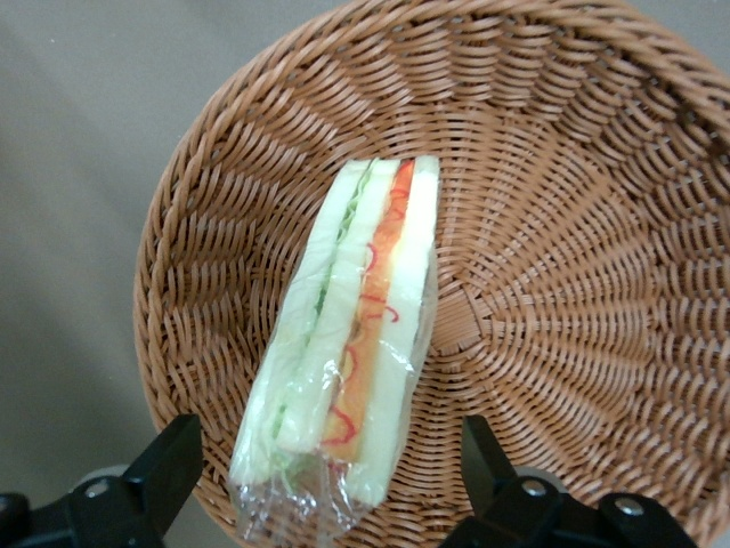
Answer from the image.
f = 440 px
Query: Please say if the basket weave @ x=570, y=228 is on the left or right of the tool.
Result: right
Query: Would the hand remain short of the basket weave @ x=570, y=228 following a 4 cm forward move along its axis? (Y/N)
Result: Y
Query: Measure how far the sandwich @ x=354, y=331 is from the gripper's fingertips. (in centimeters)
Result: 3.9
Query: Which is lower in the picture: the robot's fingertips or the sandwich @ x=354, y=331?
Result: the robot's fingertips
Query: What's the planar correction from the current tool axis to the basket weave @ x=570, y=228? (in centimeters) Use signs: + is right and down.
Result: [11.3, -6.7]
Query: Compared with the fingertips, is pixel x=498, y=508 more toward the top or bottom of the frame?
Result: bottom
